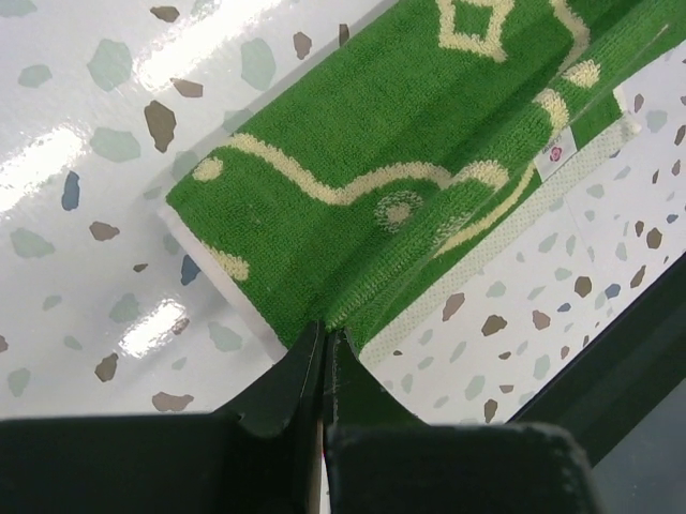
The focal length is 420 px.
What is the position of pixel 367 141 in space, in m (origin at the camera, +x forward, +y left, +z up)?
(0.176, -0.007, 0.050)

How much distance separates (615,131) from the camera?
0.260 m

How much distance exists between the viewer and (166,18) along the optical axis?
0.548ft

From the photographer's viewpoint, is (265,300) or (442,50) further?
(442,50)

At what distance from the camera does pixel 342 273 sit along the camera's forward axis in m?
0.160

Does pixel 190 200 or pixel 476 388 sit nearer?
pixel 190 200

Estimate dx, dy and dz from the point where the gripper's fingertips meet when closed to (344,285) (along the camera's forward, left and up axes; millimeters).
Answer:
(7, -6, 15)

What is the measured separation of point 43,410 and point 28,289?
0.198ft

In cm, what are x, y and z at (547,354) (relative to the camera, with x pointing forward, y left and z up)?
(30.4, -14.5, -6.9)

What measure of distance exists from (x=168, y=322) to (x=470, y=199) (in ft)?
0.494

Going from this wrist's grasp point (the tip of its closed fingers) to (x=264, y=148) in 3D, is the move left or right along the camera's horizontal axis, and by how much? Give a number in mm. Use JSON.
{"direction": "left", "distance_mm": 26}

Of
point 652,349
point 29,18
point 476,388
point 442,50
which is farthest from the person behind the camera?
point 652,349

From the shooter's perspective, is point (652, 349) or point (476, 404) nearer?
point (476, 404)

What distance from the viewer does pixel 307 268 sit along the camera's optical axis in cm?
16.0

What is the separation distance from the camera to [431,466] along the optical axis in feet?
0.102

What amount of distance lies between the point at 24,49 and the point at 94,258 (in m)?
0.083

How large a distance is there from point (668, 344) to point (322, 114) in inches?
13.87

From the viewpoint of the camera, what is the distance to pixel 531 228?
0.264 metres

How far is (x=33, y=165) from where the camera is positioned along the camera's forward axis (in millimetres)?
165

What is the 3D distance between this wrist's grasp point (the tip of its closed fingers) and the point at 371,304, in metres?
0.019

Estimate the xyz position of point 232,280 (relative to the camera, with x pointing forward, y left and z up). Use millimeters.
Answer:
(153, 43, -7)

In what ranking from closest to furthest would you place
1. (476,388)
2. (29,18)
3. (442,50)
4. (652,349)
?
(29,18) → (442,50) → (476,388) → (652,349)

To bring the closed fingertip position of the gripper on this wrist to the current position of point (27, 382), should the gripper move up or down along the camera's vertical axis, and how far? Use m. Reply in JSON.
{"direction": "down", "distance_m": 0.031}

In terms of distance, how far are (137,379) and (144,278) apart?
0.173ft

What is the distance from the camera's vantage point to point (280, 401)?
0.080 m

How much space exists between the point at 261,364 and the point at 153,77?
0.481ft

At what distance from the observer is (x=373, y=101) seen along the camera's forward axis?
180mm
